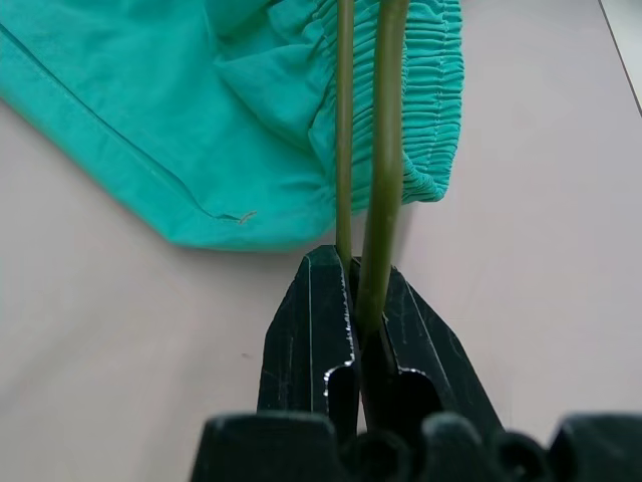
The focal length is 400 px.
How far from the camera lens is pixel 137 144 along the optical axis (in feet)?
0.485

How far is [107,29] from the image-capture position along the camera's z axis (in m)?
0.156

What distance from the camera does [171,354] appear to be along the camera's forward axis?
137mm

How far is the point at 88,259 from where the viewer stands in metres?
0.138

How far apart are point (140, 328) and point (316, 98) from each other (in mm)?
102

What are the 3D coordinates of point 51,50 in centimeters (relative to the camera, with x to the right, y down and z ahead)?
(-9.9, -6.9, 14.6)

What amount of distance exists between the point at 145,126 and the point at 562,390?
0.201 metres

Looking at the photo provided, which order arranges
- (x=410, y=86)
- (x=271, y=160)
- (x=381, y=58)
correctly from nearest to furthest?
(x=381, y=58) → (x=410, y=86) → (x=271, y=160)

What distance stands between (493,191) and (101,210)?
166 mm

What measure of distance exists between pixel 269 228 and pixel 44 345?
84 millimetres

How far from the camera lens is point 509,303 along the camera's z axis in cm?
17.2

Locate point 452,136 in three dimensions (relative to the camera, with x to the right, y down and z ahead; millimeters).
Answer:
(43, -33, 128)

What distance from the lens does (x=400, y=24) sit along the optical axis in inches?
2.27

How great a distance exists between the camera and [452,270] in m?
0.169

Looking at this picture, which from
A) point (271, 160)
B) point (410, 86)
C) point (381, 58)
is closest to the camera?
point (381, 58)

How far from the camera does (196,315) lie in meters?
0.141

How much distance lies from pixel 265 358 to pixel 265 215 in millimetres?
91

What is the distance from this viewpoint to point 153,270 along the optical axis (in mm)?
142

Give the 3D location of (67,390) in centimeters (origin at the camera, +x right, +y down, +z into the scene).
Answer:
(-8.2, 5.0, 12.8)

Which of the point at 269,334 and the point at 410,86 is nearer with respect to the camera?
the point at 269,334

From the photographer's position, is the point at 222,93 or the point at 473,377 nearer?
the point at 473,377

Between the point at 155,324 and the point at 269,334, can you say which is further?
the point at 155,324
